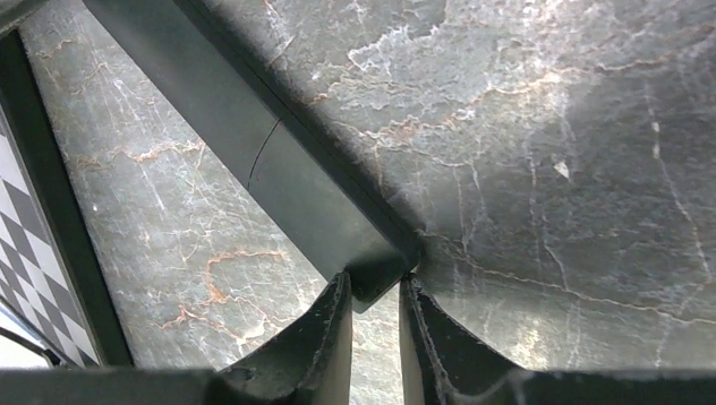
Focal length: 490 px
lens-to-surface at (555,66) distance	9.9 centimeters
lens-to-surface at (374,137) distance	13.6 centimeters
lens-to-surface at (433,346) distance	8.7 centimeters
lens-to-surface at (62,71) distance	24.1 centimeters
lens-to-surface at (215,39) distance	15.2 centimeters
lens-to-surface at (399,372) distance	17.2 centimeters
lens-to-surface at (482,87) distance	11.1 centimeters
measured distance the surface at (399,372) to the surface at (62,71)	20.9 centimeters
